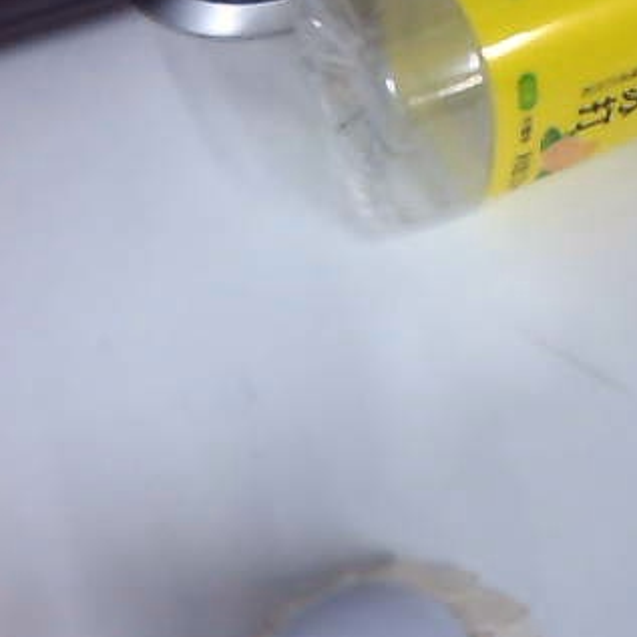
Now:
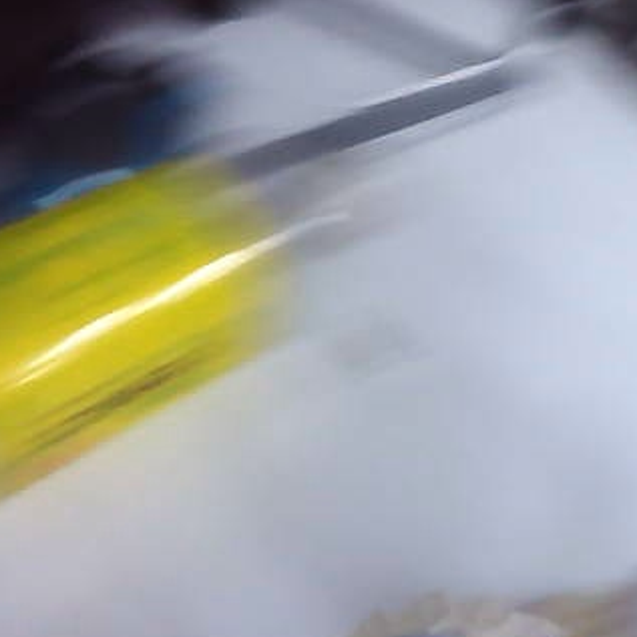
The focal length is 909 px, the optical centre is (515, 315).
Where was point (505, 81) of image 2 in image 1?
out of view
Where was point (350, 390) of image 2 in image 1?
out of view
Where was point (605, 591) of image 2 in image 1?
out of view
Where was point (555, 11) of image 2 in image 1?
out of view
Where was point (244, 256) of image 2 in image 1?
out of view
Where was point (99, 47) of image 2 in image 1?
out of view
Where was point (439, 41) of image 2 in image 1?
out of view
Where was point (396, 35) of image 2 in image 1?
out of view
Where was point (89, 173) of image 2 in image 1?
out of view
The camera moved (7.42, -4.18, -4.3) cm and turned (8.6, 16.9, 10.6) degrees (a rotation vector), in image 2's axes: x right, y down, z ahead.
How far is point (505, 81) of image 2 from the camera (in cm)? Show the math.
Match in image 1: out of view, so can't triangulate
Depth ≈ 41.7 cm
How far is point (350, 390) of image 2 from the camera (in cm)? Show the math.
Match in image 1: out of view, so can't triangulate
Depth ≈ 30.3 cm
